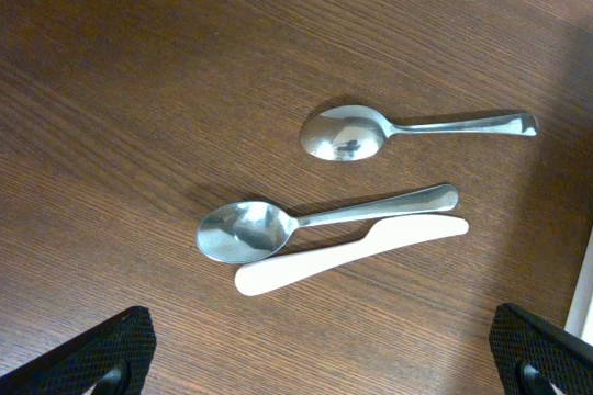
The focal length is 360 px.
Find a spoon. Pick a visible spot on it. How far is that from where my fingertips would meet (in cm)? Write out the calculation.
Where the fingertips would meet: at (322, 325), depth ≈ 9.5 cm
Spoon: at (344, 135), depth ≈ 26.5 cm
Forward = object depth − fingertip depth = 26.5 − 9.5 = 17.0 cm
Right of the fingertips ≈ 1.5 cm
Down from the fingertips ≈ -8.1 cm
Total distance = √(forward² + right² + down²) = √(17.0² + 1.5² + (-8.1)²) = 18.9 cm
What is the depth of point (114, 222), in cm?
25.1
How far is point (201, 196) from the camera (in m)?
0.26
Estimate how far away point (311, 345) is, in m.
0.25
